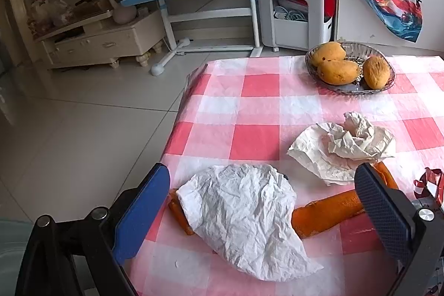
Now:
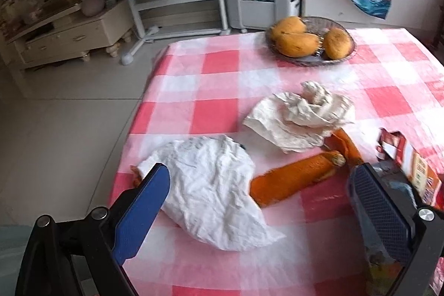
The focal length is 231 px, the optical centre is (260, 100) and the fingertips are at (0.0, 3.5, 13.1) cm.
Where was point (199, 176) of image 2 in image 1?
[242, 206]
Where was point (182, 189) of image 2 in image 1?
[224, 218]
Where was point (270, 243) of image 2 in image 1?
[309, 274]
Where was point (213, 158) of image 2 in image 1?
[256, 188]
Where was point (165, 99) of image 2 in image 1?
[204, 120]
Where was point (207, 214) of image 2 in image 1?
[248, 244]
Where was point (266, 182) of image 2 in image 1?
[308, 214]
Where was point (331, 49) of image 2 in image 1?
[371, 79]
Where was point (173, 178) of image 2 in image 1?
[214, 206]
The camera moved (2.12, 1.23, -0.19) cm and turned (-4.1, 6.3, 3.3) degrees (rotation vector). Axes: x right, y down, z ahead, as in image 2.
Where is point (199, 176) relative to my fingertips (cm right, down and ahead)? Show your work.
In image 1: (242, 206)
Lens distortion: too large to triangulate
Depth ≈ 17.9 cm
Right of the camera ≈ -5.0 cm
Down from the camera ≈ 6.3 cm
Offset = (right, down, depth) - fingertips = (-5.0, 6.3, 17.9) - (0.0, 3.5, 13.1) = (-5.0, 2.8, 4.8) cm
If I closed now, would that point be between the fingertips? no
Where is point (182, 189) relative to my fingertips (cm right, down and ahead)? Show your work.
In image 1: (224, 218)
Lens distortion: too large to triangulate
Depth ≈ 16.9 cm
Right of the camera ≈ -6.3 cm
Down from the camera ≈ 7.1 cm
Offset = (right, down, depth) - fingertips = (-6.3, 7.1, 16.9) - (0.0, 3.5, 13.1) = (-6.3, 3.6, 3.8) cm
If I closed now, would that point be between the fingertips? no
